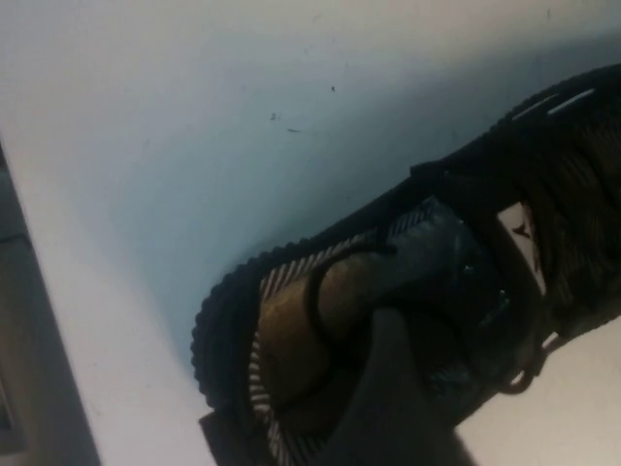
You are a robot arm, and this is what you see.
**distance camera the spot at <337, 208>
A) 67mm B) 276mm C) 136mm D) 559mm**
B) 276mm

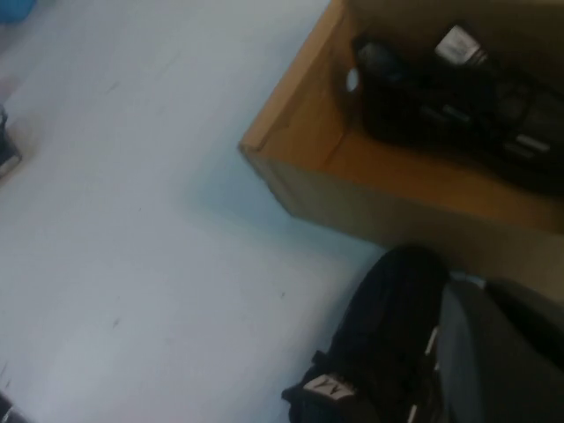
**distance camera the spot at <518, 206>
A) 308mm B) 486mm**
B) 486mm

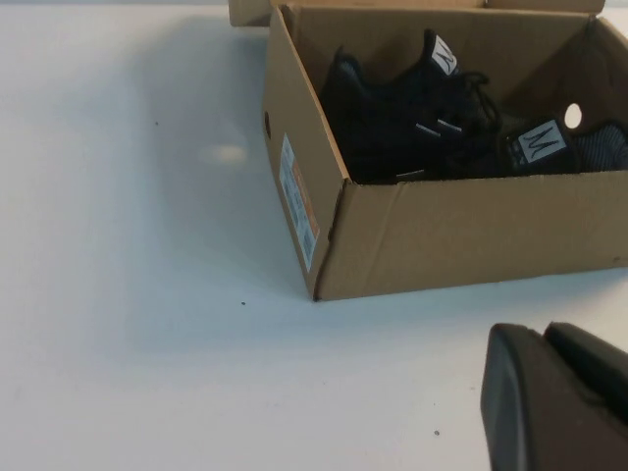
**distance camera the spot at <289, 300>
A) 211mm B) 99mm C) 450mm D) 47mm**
C) 450mm

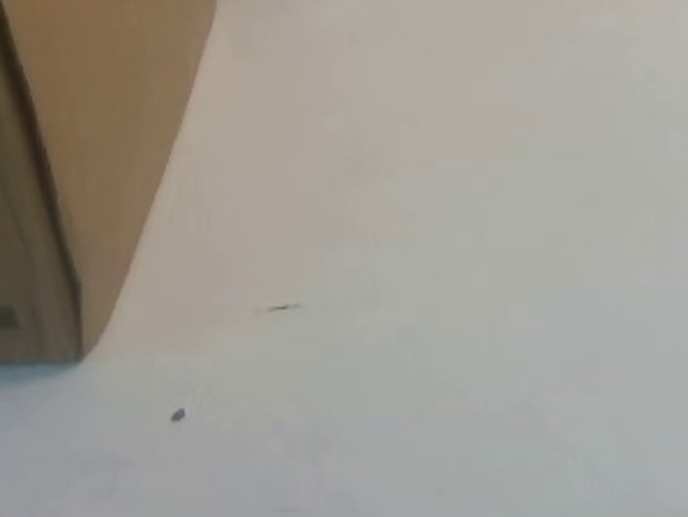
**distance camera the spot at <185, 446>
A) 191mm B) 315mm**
B) 315mm

